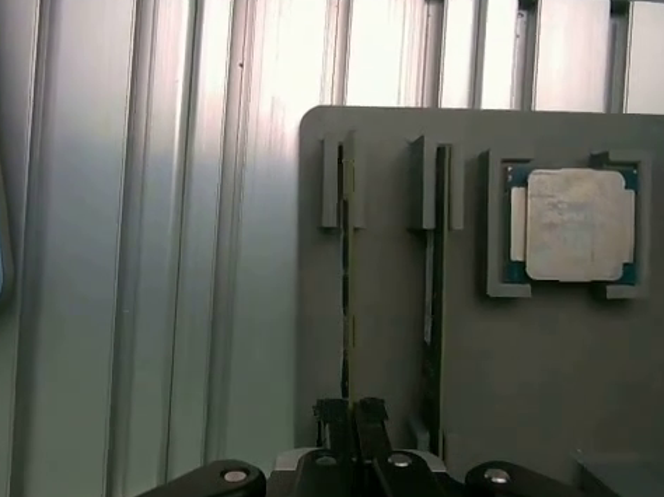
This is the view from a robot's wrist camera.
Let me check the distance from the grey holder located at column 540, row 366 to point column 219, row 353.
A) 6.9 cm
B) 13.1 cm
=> B
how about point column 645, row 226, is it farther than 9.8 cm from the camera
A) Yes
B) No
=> A
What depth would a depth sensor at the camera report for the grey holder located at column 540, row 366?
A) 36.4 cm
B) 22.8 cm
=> B
